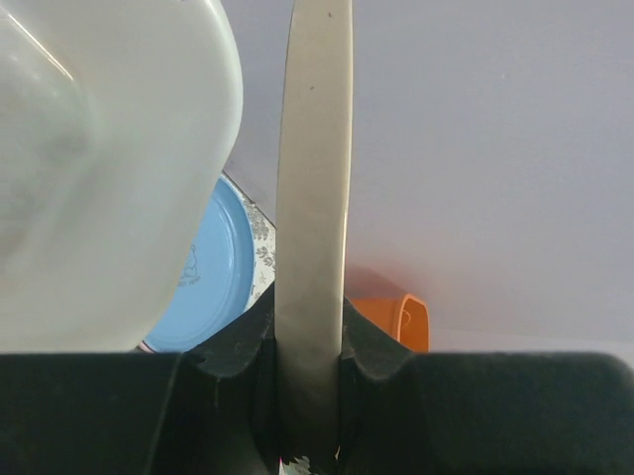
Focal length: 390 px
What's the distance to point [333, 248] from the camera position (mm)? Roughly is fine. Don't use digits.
eighty-one millimetres

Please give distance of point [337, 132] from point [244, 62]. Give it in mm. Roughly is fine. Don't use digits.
three hundred nineteen millimetres

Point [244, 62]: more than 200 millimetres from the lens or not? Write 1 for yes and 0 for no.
1

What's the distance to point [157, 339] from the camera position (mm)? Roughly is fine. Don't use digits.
three hundred sixty-three millimetres

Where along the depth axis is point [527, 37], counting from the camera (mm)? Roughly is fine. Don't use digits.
two hundred seventy-seven millimetres

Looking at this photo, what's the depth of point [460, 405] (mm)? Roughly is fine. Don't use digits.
thirty-one millimetres

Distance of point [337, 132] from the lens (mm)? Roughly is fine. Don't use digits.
eighty-two millimetres

